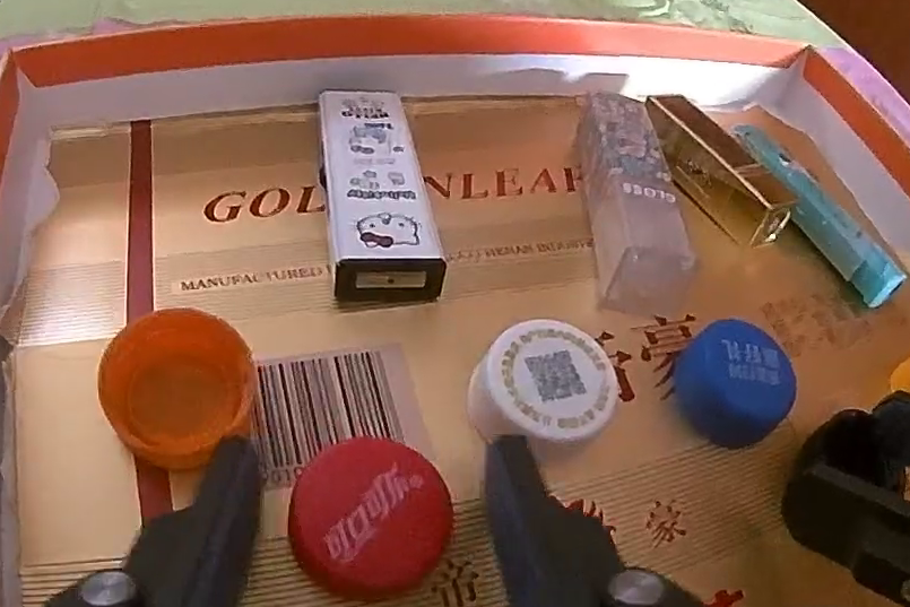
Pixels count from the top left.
Of the left or right border of the picture, which does the orange cap near <174, 402> sit away from?
right
Which way would a fan aimed from the orange cap near <174, 402> at the teal lighter push the air, left or right as seen by the camera?
right
After a 90-degree clockwise rotation of the image, is the teal lighter positioned above or below the red cap near <370, 531>?
below
If a horizontal line swept down the image from its top edge, which would it touch first, the teal lighter or the orange cap near <174, 402>?
the teal lighter
